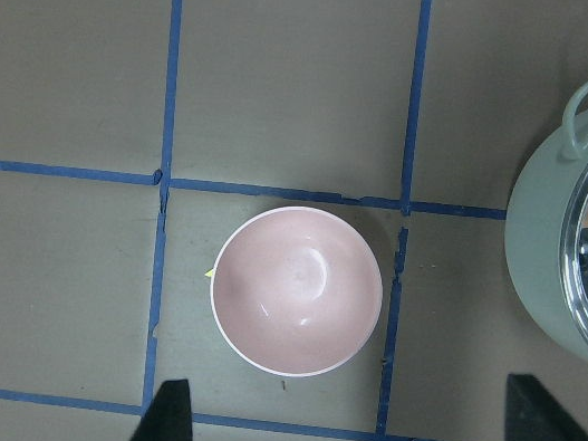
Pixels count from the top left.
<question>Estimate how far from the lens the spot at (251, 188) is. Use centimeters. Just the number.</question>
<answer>51.0</answer>
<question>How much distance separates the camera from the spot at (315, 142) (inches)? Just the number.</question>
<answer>19.8</answer>
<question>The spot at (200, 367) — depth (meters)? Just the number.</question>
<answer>0.531</answer>
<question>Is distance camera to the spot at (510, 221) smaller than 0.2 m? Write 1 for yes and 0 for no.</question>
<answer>0</answer>
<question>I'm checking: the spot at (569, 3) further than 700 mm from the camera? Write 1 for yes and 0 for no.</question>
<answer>0</answer>
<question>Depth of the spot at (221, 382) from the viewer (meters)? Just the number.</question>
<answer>0.531</answer>
